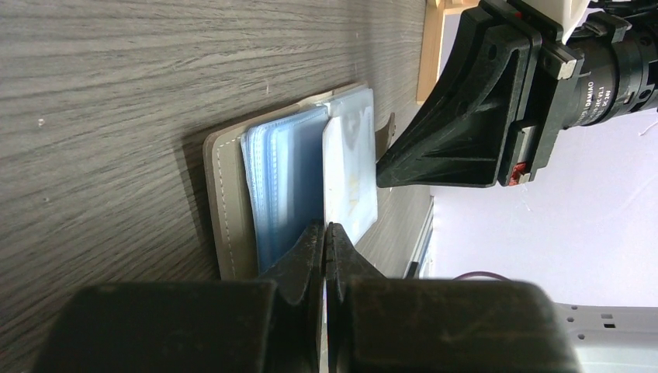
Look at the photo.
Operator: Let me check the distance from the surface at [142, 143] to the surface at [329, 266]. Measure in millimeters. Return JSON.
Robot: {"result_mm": 60}
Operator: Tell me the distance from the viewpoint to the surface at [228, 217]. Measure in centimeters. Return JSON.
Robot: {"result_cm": 10.9}
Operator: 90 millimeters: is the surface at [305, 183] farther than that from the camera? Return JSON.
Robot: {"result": true}
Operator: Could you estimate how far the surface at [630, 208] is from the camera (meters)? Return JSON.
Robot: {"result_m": 0.544}
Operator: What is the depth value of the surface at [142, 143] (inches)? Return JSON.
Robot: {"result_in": 3.4}
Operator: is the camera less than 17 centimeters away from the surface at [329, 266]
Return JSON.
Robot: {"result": true}
